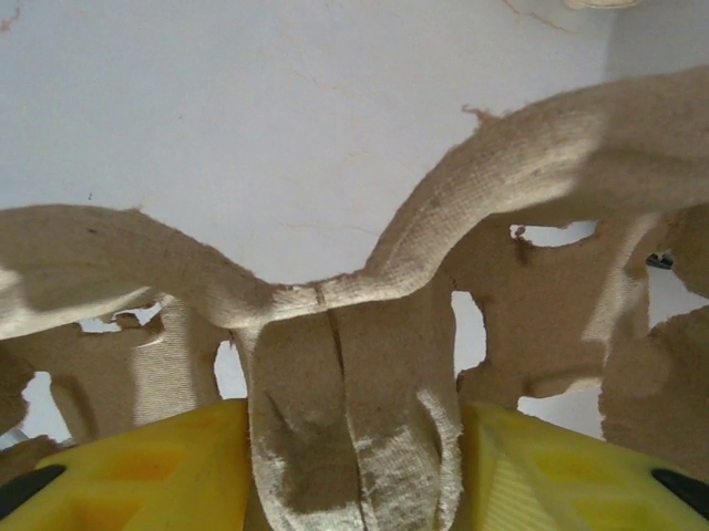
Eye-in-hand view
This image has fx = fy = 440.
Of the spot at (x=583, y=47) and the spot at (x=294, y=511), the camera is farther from the spot at (x=583, y=47).
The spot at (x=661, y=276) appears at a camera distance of 10 inches.
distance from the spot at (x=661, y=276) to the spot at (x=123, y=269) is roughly 12 inches
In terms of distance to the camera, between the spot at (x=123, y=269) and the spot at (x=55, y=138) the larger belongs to the spot at (x=55, y=138).
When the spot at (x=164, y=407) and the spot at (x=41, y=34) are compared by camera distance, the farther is the spot at (x=41, y=34).
